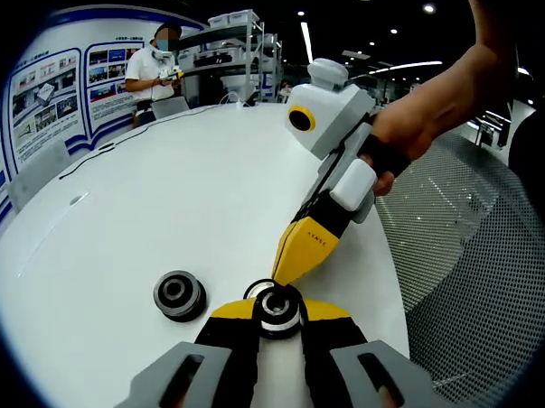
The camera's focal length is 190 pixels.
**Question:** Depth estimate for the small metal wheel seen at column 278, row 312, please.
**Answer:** Roughly 115 mm

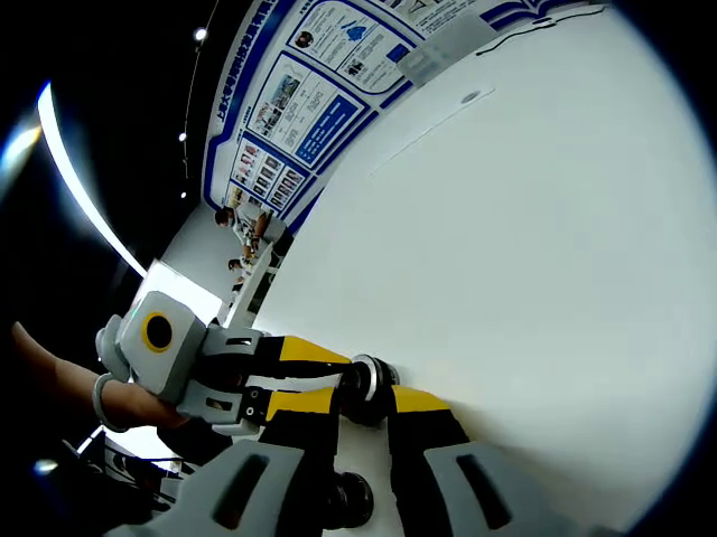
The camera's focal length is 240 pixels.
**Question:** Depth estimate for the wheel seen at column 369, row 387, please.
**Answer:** Roughly 124 mm

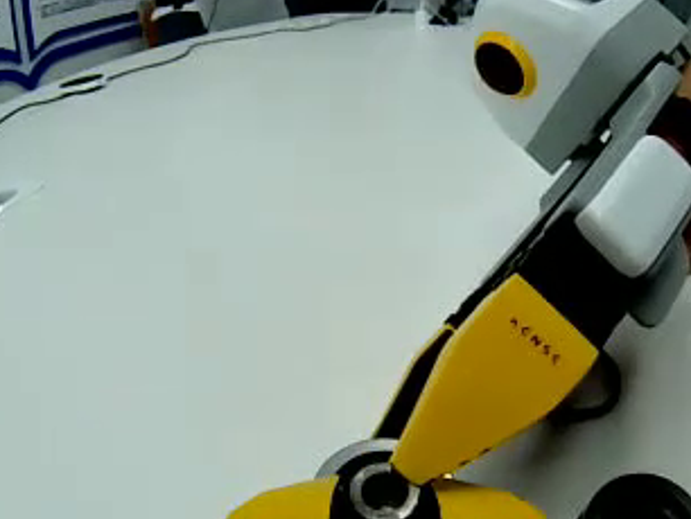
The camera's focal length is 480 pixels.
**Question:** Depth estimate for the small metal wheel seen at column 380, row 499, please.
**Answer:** Roughly 116 mm

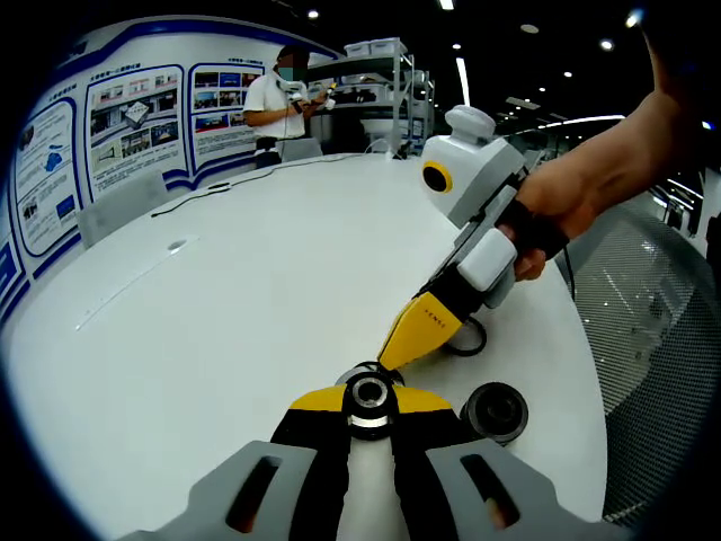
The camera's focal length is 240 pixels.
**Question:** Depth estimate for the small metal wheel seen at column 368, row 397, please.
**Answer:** Roughly 114 mm

